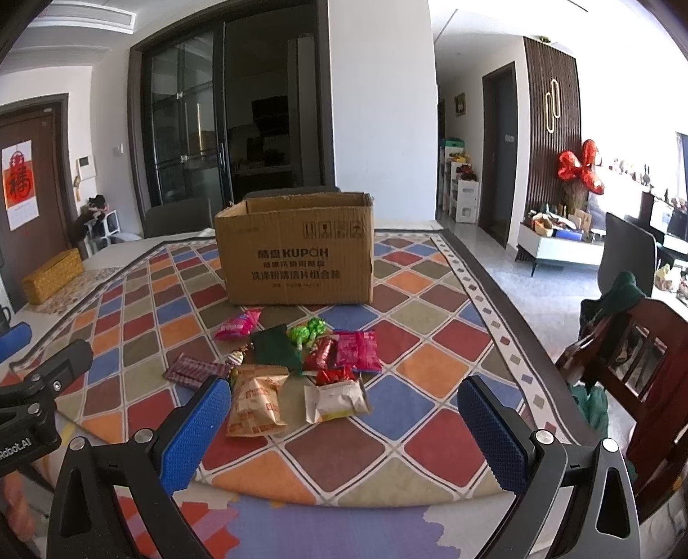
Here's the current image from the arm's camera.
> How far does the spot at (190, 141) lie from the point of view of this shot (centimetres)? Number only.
157.1
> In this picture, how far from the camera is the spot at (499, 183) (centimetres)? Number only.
284.5
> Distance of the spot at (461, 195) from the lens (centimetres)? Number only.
337.0
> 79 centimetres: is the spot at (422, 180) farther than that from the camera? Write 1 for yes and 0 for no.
1
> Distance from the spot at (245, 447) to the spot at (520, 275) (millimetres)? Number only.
2502
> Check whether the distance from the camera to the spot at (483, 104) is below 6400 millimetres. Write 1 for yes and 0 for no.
1
